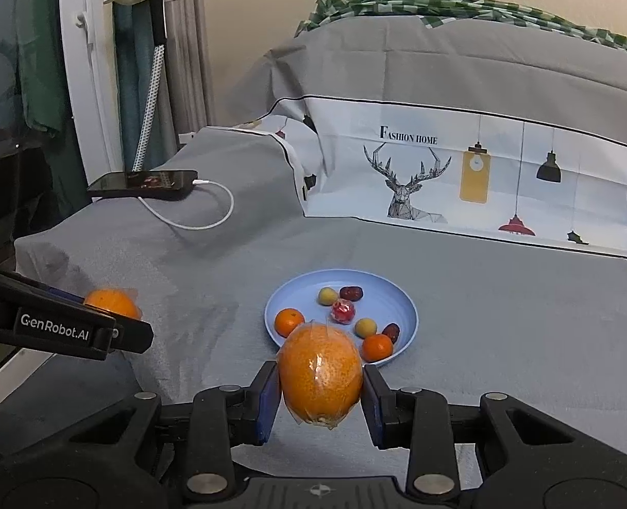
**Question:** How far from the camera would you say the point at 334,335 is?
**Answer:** 0.139 m

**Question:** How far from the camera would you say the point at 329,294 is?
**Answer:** 0.533 m

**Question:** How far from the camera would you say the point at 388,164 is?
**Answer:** 0.824 m

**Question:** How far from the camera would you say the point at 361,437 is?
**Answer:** 0.357 m

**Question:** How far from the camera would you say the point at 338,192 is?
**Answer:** 0.836 m

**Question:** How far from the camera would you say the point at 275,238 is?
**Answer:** 0.677 m

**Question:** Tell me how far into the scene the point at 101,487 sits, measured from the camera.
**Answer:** 0.049 m

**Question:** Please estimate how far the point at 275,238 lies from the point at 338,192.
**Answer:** 0.227 m

